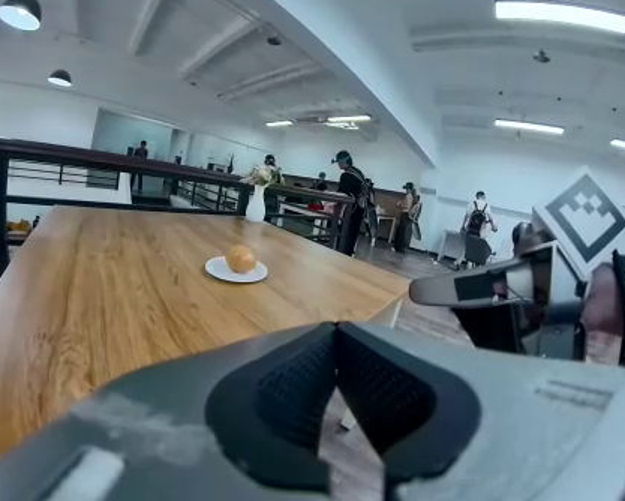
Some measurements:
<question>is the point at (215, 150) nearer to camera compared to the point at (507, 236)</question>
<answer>no</answer>
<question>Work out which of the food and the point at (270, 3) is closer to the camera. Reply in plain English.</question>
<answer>the food</answer>
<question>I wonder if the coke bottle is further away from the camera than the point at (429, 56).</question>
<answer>This photo doesn't show any coke bottle.</answer>
